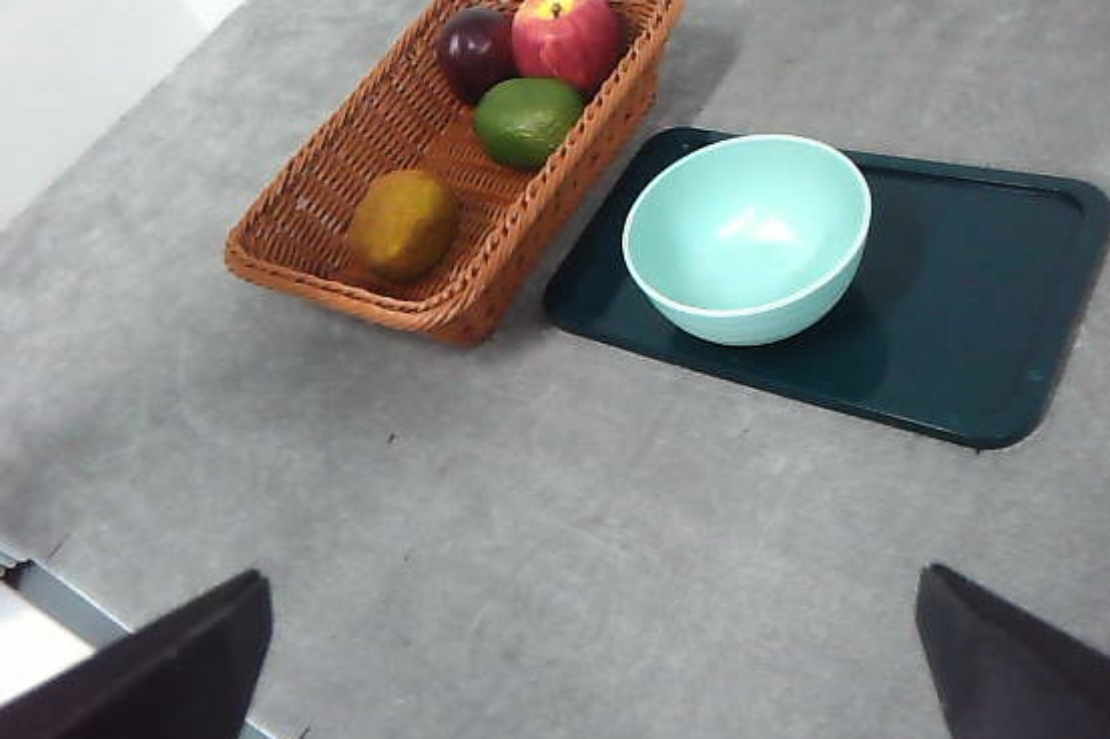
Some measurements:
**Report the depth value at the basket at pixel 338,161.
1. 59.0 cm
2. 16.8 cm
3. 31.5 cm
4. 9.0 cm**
1. 59.0 cm

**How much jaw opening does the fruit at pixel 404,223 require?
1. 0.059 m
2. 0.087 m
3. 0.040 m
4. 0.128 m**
1. 0.059 m

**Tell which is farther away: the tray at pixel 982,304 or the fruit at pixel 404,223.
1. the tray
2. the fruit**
2. the fruit

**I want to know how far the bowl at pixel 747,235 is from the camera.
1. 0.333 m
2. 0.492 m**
2. 0.492 m

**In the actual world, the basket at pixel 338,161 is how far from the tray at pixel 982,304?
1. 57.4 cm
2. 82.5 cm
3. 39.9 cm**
3. 39.9 cm

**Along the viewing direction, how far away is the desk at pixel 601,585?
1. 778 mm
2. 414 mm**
2. 414 mm

